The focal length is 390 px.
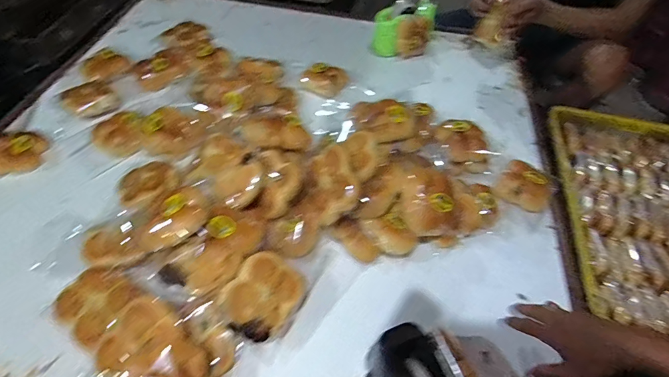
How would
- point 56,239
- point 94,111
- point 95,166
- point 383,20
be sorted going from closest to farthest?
point 56,239
point 95,166
point 94,111
point 383,20

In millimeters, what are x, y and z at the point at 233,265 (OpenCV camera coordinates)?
(-155, 118, 599)

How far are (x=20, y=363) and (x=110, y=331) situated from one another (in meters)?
0.157

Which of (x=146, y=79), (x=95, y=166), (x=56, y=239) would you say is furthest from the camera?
(x=146, y=79)

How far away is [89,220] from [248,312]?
1.272 feet

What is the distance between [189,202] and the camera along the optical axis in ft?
2.010

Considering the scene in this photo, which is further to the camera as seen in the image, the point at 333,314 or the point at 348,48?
the point at 348,48

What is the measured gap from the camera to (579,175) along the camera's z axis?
0.906 meters

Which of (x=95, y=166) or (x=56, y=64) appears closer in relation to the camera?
(x=95, y=166)

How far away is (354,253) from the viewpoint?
69.4 cm

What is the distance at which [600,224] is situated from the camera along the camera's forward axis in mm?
839

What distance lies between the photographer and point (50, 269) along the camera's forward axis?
66.1 cm

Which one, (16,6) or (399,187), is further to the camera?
(16,6)

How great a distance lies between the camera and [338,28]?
1.153 metres

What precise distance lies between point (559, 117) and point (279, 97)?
70.2 centimetres

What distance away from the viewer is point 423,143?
80.5 cm

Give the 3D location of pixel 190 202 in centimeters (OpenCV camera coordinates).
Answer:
(-22.7, 2.1, 61.2)

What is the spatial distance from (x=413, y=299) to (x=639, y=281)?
466 mm

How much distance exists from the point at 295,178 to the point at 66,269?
41.9 cm

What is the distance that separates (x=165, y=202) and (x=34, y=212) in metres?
0.310

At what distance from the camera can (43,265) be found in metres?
0.664

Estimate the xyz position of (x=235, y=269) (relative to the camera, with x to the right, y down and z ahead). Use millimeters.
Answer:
(-152, 125, 597)

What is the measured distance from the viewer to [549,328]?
1.698 ft
